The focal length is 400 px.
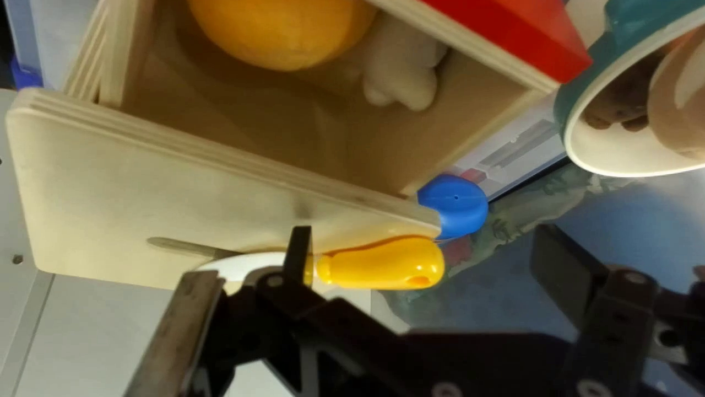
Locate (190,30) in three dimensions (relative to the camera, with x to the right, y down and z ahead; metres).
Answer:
(-0.077, -0.081, 0.194)

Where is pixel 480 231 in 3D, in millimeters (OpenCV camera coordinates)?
(152, 39, 478)

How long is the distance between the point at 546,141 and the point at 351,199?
233mm

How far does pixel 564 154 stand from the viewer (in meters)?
0.335

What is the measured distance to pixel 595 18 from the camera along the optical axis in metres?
0.175

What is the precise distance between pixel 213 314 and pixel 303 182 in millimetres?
56

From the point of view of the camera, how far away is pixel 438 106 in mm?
152

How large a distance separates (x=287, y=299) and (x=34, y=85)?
0.257m

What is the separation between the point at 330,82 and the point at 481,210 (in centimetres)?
17.8

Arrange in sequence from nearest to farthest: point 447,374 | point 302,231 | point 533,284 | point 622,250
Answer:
point 447,374, point 302,231, point 622,250, point 533,284

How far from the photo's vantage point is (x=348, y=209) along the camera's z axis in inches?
5.93

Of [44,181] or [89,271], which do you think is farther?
[89,271]

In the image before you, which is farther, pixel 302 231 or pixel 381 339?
pixel 302 231

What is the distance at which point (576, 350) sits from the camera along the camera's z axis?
79 mm

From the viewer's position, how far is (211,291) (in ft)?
0.350

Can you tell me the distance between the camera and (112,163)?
0.125 metres

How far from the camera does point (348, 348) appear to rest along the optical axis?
8.2 cm
